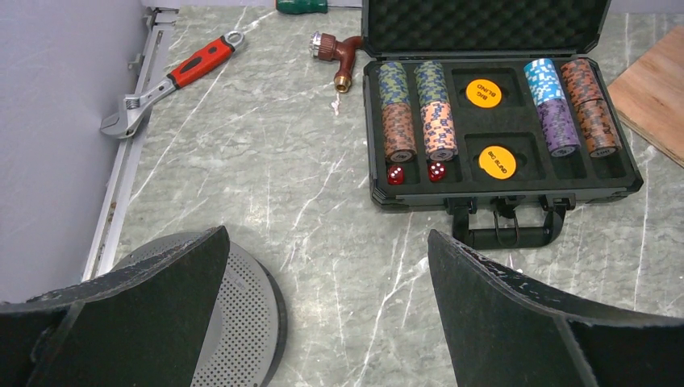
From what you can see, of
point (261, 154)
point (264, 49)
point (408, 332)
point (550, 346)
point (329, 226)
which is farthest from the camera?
point (264, 49)

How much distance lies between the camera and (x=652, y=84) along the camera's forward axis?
52.7cm

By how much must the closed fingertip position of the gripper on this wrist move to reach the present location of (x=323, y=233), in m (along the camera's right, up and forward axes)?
(-0.016, -0.031, 0.302)

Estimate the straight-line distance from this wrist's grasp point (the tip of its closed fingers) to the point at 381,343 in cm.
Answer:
30.2

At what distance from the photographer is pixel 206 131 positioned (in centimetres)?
50.6

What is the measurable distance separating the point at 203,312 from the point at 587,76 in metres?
0.548

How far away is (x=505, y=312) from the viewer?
8.0 cm

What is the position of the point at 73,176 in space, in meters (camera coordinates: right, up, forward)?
(-0.351, 0.025, 0.452)

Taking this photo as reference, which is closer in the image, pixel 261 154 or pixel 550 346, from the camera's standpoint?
pixel 550 346

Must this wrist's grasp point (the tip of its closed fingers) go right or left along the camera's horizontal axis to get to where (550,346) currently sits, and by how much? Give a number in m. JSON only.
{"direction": "right", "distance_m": 0.044}

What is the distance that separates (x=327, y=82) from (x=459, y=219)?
0.287 meters

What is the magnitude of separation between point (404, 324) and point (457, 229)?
0.429 ft

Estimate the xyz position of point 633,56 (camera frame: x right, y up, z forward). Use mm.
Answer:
(478, 227, 563)

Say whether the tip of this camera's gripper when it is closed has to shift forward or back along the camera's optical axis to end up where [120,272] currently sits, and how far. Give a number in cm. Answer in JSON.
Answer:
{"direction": "back", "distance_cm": 5.6}

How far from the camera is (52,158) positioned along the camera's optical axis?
1.376 feet

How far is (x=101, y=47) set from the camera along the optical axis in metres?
0.501

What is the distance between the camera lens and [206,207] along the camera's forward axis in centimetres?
46.4

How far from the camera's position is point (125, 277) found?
0.090m

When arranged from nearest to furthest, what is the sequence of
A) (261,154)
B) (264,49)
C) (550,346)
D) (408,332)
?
1. (550,346)
2. (408,332)
3. (261,154)
4. (264,49)

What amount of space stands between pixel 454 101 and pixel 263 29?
340 mm

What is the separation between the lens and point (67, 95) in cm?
44.1

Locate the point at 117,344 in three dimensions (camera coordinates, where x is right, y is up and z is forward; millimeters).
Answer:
(-49, -33, 76)

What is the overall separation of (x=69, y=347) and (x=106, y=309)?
0.010 metres

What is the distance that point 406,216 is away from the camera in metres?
0.460

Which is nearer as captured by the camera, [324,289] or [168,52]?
[324,289]

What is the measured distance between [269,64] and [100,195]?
318 mm

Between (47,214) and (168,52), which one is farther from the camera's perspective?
(168,52)
